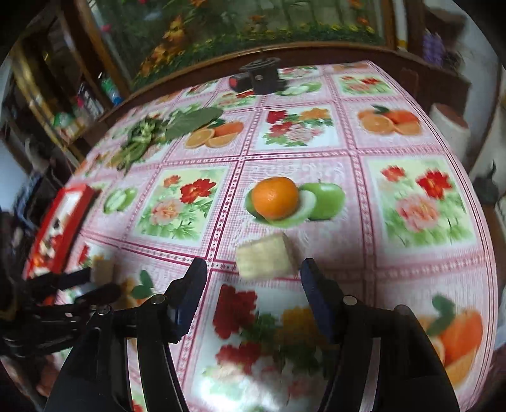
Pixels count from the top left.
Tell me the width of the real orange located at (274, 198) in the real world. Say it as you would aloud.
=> Three centimetres
